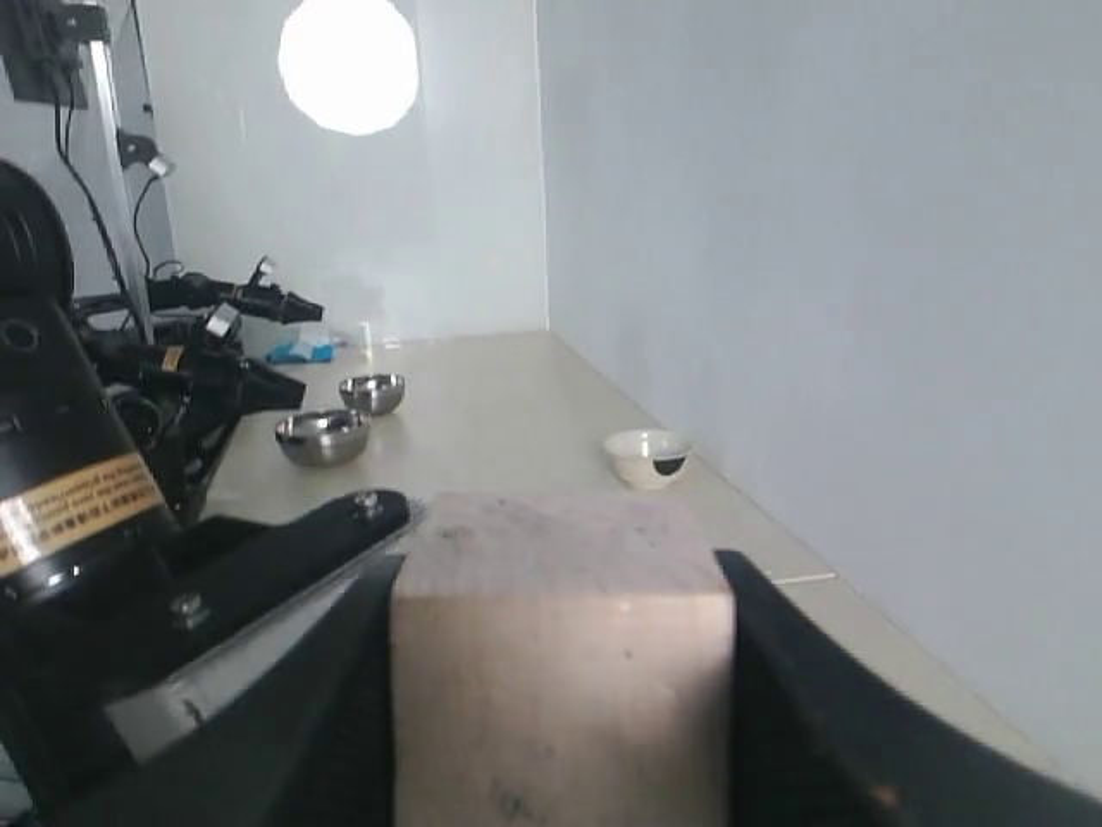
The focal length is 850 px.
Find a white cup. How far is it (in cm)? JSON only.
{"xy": [650, 455], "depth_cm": 114.6}
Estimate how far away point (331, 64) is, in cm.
193.2
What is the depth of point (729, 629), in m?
0.093
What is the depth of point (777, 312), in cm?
98.5
